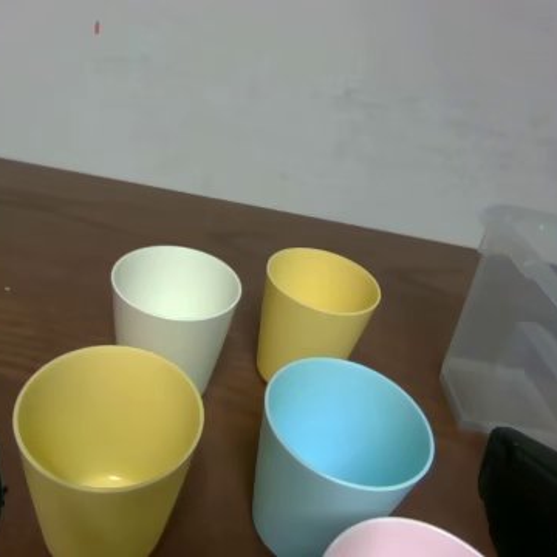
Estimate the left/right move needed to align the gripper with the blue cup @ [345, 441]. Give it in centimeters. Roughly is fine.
The arm's lateral step to align the jaws with the blue cup @ [345, 441] is 6 cm to the right.

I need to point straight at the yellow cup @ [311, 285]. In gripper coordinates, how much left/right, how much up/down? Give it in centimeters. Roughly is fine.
To center the yellow cup @ [311, 285] on the tool axis, the gripper moves 6 cm to the right and 9 cm down.

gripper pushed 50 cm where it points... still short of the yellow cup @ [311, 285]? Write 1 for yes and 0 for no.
0

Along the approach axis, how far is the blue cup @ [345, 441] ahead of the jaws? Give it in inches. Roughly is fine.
Looking down the gripper's axis, the fingertips are behind the blue cup @ [345, 441] by 5 in.

